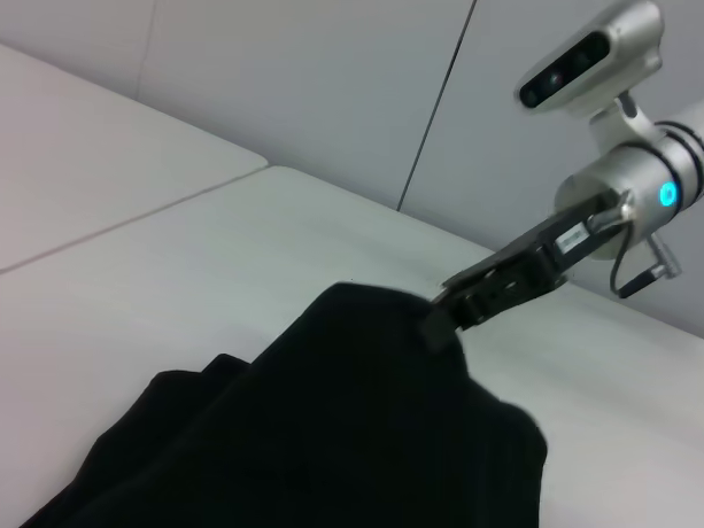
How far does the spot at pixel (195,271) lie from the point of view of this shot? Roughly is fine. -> ~556 millimetres.
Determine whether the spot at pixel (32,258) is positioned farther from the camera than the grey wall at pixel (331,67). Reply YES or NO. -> NO.
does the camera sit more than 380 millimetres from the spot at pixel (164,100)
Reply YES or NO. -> YES.
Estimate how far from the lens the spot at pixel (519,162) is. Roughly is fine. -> ~821 millimetres.
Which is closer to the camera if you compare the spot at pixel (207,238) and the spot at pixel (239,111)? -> The spot at pixel (207,238).
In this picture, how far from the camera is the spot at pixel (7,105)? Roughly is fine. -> ~748 millimetres.
